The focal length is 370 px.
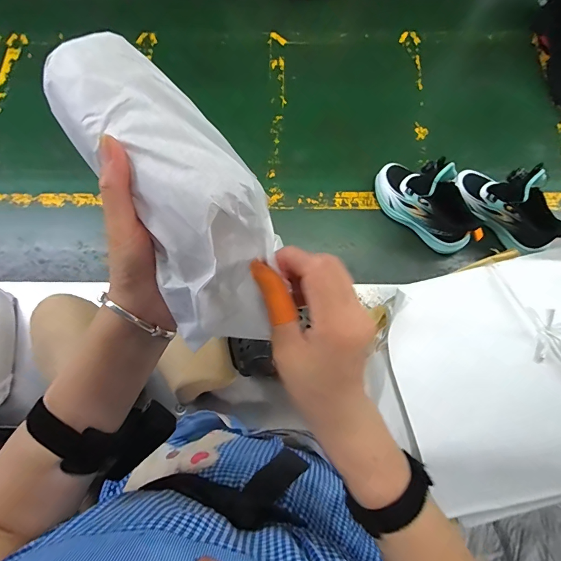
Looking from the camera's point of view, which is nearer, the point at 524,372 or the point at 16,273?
the point at 524,372

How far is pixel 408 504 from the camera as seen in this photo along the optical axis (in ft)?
0.875

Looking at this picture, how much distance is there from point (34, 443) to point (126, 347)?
99mm

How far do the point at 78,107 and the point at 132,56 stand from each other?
59 mm

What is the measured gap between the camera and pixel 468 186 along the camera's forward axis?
26.32 inches

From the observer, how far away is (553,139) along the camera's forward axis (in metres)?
0.751

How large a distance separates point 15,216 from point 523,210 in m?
0.933

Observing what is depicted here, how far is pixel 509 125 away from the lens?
2.528 feet

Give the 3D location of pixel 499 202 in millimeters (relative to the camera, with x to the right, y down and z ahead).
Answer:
(372, -132, 635)

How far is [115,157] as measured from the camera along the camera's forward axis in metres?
0.237

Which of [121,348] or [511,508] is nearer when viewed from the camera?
[121,348]

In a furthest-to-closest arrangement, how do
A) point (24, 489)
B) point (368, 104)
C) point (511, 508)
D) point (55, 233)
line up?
point (368, 104) → point (55, 233) → point (511, 508) → point (24, 489)

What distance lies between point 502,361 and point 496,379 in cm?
2.8

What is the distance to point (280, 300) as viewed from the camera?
0.826ft

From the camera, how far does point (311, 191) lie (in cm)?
72.8

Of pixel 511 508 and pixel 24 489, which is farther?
pixel 511 508

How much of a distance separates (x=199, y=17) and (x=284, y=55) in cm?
21.4

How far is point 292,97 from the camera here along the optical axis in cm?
80.0

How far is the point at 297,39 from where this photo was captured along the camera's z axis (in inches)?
33.36

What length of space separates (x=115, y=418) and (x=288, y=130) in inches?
25.73

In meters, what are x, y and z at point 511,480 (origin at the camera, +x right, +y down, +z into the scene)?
(0.318, 0.276, 0.515)

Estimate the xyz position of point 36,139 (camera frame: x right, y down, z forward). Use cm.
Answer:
(-51.3, -29.6, 78.6)

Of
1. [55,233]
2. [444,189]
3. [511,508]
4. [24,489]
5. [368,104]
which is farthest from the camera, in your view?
[368,104]
